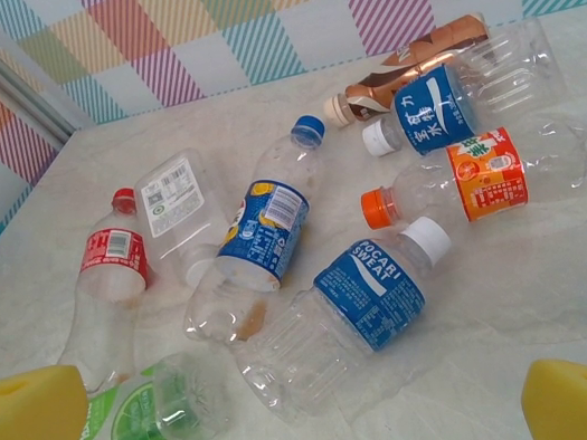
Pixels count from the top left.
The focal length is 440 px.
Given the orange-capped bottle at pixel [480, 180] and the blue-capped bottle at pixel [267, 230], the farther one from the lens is the blue-capped bottle.
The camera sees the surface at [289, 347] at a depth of 27.0 centimetres.
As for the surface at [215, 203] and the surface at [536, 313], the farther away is the surface at [215, 203].
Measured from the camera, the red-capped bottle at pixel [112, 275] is 41.1 centimetres away.
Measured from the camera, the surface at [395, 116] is 37.5 centimetres away.
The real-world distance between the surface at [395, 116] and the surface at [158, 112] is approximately 44.4 centimetres.
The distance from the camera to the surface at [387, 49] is 53.2 centimetres.
